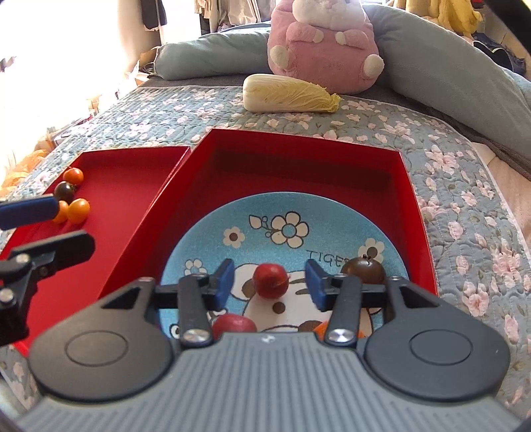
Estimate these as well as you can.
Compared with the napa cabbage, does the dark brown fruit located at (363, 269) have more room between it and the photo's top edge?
yes

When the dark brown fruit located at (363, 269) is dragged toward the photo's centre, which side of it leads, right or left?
left

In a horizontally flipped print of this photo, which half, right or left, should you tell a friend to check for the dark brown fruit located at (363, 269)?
left

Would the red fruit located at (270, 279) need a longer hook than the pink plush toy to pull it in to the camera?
no

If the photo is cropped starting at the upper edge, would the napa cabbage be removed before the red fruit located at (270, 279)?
yes

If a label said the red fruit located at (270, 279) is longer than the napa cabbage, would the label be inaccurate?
yes

